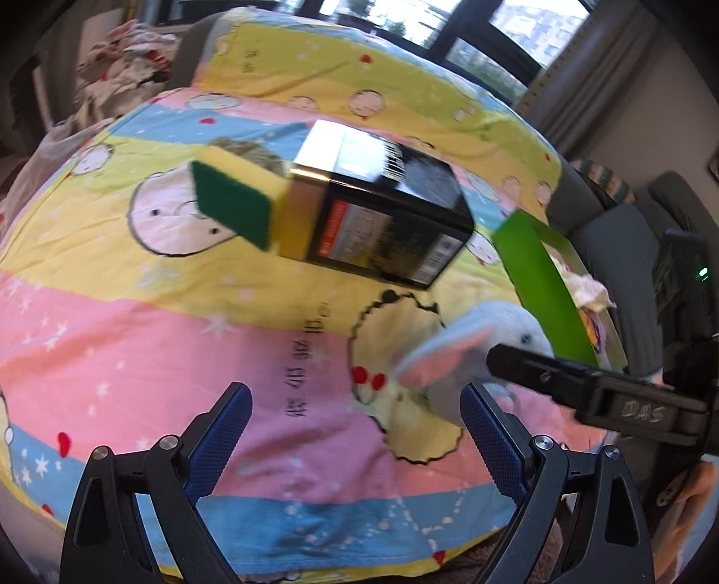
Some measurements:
Query: What distance separates the striped cartoon sheet at [135, 315] from the camera? Roughly is fine. Not visible? Then just say "not visible".
Result: 6 inches or so.
Query: For my depth test, please say which of the surface at [281, 147] and the surface at [546, 418] is the farther object.
Result: The surface at [281, 147] is further.
Query: What's the camera's distance to the surface at [159, 375]? Roughly is fine.
Result: 6 inches from the camera.
